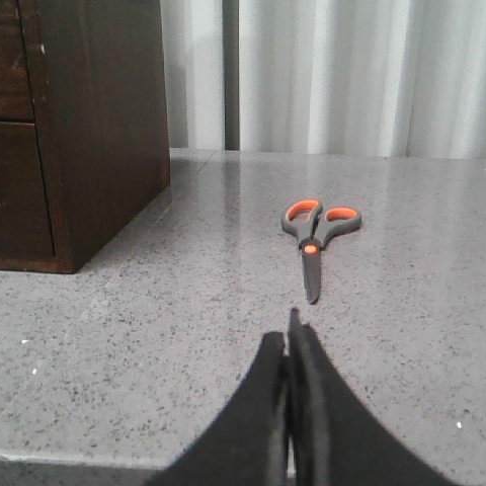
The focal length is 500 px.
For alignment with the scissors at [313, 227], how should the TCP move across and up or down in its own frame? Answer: 2.4 cm to the right and 9.3 cm down
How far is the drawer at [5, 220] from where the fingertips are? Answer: 32.5 cm
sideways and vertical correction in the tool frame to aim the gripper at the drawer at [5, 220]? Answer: 20.6 cm to the left and 5.0 cm down
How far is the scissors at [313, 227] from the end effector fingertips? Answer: 36.3 cm
